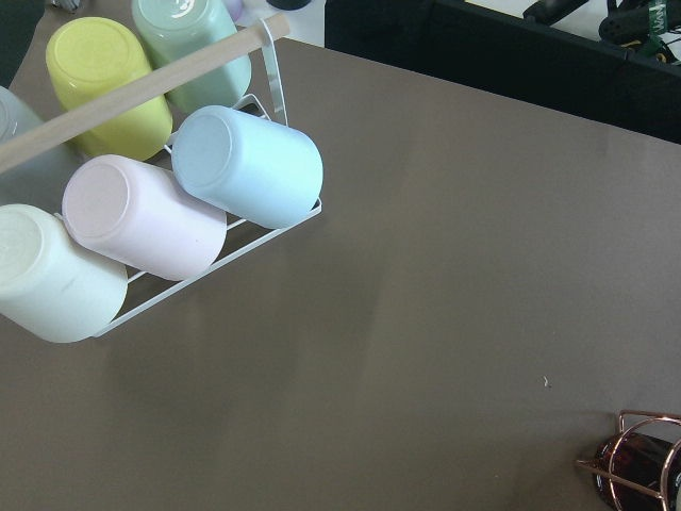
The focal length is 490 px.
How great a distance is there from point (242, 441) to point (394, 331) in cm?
15.5

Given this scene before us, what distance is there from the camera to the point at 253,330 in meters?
0.426

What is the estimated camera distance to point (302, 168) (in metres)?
0.329

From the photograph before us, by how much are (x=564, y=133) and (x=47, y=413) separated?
0.527 m

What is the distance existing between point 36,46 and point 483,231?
46.7cm

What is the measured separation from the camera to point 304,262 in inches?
17.41

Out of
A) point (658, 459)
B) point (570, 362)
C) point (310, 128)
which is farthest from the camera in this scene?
point (310, 128)

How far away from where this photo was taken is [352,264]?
444 millimetres

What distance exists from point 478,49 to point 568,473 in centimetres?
39.7

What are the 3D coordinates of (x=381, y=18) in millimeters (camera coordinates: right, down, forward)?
(40, -240, 496)

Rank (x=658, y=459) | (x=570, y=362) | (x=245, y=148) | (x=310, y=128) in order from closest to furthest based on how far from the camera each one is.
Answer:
(x=245, y=148) < (x=658, y=459) < (x=570, y=362) < (x=310, y=128)

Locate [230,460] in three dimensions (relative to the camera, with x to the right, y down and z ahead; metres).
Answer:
(-0.089, 0.163, 0.400)

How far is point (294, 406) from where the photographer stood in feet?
1.352

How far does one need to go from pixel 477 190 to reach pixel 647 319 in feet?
0.625

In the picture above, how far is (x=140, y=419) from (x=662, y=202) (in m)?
0.509

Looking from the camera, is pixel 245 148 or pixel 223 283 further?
pixel 223 283

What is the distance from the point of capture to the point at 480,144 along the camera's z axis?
1.564 feet

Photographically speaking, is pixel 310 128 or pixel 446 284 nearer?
pixel 446 284

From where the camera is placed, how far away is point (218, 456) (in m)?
0.400

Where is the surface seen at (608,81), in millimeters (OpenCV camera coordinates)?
(260, -172, 480)

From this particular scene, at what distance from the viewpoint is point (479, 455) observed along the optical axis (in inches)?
16.10

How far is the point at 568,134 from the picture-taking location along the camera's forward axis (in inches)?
19.02

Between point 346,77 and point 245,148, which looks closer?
point 245,148
